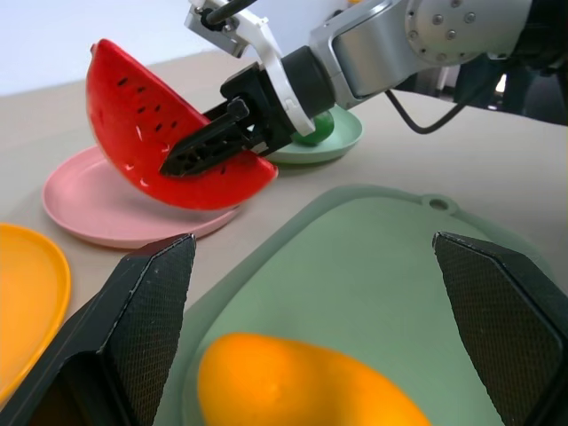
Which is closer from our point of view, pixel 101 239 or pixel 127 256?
pixel 127 256

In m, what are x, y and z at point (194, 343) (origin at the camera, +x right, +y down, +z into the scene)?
(-0.054, 0.077, 0.209)

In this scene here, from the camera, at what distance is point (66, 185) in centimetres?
33.0

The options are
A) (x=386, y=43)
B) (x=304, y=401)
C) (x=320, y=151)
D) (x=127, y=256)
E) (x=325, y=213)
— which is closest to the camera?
(x=127, y=256)

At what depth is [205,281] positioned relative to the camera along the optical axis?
0.834 feet

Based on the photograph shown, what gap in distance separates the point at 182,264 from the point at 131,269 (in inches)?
0.79

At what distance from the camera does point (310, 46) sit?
0.788 feet

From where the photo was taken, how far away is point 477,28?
21.1 centimetres

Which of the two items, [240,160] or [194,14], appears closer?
[194,14]

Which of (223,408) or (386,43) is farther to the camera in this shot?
(386,43)

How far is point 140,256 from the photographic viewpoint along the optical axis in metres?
0.075

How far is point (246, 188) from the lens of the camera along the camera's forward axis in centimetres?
28.6

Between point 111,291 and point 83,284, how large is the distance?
0.213 m

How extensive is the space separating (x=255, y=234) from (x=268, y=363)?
0.160 meters

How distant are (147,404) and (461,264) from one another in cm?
7.7

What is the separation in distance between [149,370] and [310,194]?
11.77 inches

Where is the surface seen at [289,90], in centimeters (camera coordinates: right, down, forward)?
(0.4, -8.3, 23.2)

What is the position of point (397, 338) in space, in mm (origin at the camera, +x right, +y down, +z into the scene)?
(71, 78, 219)

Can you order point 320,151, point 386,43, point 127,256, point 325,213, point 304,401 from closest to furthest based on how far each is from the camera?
point 127,256 < point 304,401 < point 386,43 < point 325,213 < point 320,151

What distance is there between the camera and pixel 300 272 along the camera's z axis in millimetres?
264

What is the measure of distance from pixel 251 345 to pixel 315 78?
176 millimetres

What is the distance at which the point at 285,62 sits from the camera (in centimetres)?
23.9

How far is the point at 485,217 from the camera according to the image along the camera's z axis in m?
0.336
